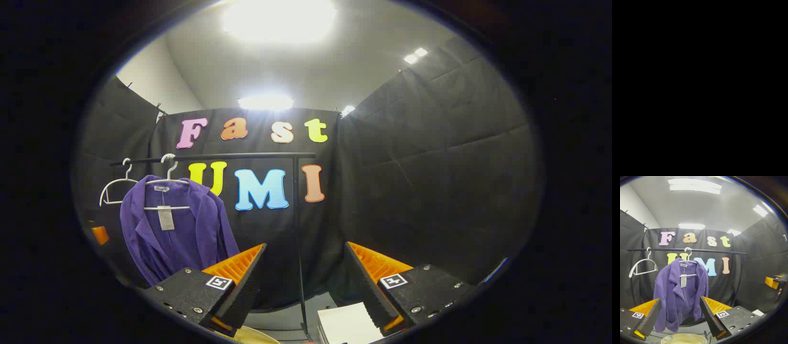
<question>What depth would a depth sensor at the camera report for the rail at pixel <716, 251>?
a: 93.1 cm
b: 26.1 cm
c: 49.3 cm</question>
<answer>c</answer>
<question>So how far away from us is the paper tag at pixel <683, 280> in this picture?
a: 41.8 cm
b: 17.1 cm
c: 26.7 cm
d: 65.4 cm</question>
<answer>a</answer>
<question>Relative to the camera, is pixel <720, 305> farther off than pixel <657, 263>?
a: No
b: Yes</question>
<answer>a</answer>
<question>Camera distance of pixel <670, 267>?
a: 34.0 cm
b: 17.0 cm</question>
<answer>a</answer>
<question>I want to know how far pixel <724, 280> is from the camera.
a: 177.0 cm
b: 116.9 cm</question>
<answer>b</answer>
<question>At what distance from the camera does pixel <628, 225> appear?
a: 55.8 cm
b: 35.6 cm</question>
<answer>a</answer>
